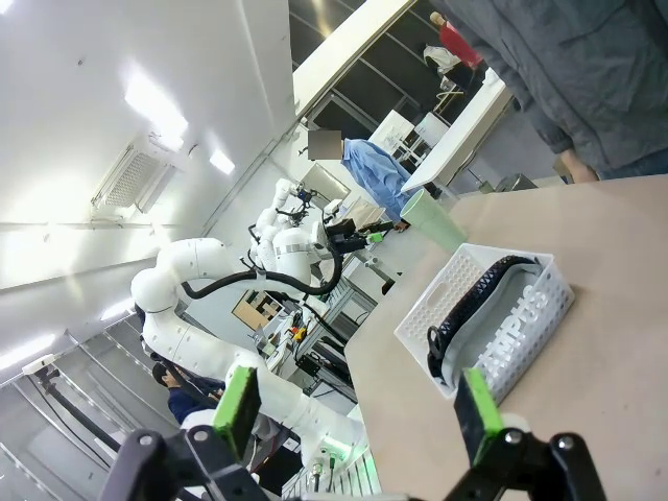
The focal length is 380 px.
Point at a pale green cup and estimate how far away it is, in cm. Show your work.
Position in the image: (421, 211)
Endpoints: (424, 233), (446, 212)
Span in the image = √((446 − 424)² + (233 − 212)²) = 30 px
Real span ≈ 7.2 cm
Distance = focal length × real span ÷ span in the image = 380 × 7.2 ÷ 30 = 91.2 cm
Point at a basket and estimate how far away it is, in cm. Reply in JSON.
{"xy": [502, 349], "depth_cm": 41.2}
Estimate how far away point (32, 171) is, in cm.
159.8
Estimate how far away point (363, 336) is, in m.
1.063
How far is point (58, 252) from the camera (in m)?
2.316
